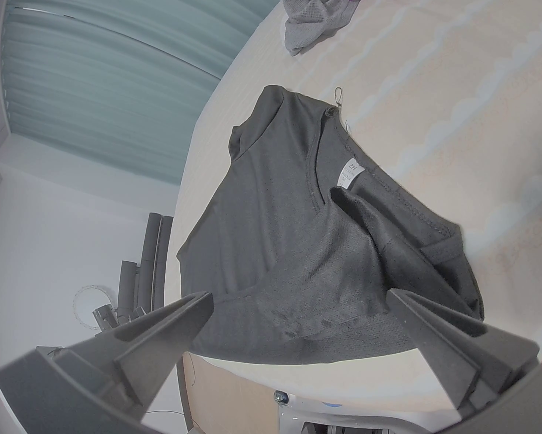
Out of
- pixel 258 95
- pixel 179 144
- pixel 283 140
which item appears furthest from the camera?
pixel 179 144

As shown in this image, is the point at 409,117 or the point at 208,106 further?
the point at 208,106

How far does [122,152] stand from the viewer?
1.959m

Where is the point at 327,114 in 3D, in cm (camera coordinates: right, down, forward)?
(6.2, -11.4, 19.0)

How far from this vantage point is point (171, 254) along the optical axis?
85.2 cm

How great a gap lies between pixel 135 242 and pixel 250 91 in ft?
7.891

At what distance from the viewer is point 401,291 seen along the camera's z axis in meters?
0.077

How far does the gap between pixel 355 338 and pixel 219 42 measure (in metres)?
1.728

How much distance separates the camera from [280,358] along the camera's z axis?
183 millimetres

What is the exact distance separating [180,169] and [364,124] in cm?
263.9

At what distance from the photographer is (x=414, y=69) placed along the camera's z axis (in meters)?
0.115

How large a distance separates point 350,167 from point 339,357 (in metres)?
0.161

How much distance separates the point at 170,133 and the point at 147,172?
2.807 ft

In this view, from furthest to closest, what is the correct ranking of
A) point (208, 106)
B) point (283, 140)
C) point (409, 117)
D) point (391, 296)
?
point (208, 106) > point (283, 140) > point (409, 117) > point (391, 296)

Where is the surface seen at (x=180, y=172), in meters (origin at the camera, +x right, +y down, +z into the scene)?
(-1.252, -0.577, 2.464)

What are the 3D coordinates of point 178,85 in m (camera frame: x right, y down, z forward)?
(-0.834, -1.094, 1.350)

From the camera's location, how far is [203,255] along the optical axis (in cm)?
43.0

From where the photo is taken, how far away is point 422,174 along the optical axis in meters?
0.110

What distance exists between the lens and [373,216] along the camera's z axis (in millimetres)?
128

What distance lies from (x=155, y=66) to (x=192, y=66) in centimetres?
32.5

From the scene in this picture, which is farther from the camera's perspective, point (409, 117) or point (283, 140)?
point (283, 140)

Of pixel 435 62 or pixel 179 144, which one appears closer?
pixel 435 62

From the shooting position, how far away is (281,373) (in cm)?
18.3
